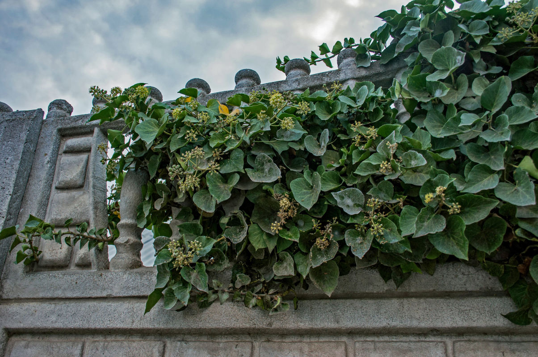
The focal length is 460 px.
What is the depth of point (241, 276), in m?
1.221
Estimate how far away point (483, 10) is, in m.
1.279
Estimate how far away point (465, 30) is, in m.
1.274
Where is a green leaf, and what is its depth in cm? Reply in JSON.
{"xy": [475, 207], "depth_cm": 105.5}
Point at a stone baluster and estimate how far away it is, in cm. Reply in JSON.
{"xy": [129, 222], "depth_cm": 141.6}
